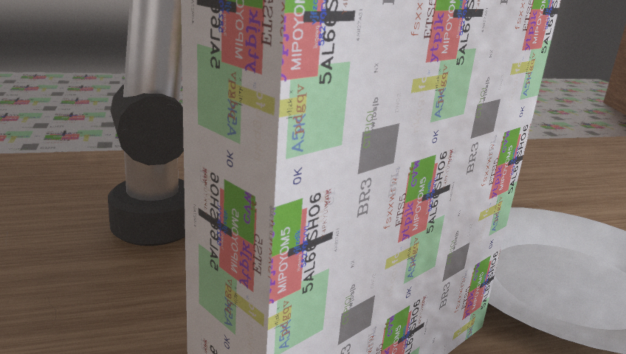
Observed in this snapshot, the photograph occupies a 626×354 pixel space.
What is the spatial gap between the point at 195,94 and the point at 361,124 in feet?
0.209

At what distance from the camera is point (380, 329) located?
264mm

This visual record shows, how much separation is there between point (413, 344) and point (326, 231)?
0.409 ft

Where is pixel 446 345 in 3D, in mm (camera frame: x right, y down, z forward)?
(83, 104, 331)

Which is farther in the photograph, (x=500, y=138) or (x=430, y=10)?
(x=500, y=138)

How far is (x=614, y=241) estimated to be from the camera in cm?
47.0

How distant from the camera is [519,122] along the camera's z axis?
0.975ft

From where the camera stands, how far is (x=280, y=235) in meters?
0.190

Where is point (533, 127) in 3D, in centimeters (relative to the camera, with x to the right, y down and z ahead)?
(159.6, -35.6, 388.2)

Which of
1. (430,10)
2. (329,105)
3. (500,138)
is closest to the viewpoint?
(329,105)

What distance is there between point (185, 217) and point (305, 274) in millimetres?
60

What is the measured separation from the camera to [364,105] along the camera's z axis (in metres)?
0.198

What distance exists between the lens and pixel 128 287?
37.6 centimetres

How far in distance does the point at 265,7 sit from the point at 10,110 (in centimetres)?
369.2

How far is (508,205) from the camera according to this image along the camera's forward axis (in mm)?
326

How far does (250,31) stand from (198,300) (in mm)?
126

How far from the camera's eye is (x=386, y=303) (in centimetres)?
26.0

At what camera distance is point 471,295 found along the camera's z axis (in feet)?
1.089

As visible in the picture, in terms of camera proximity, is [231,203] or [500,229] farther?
[500,229]

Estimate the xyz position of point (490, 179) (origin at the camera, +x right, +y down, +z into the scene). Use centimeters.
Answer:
(9.8, 0.1, 29.6)

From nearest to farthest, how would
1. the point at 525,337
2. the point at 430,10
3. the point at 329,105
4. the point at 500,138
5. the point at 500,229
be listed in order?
the point at 329,105
the point at 430,10
the point at 500,138
the point at 500,229
the point at 525,337

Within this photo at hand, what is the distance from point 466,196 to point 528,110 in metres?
0.065
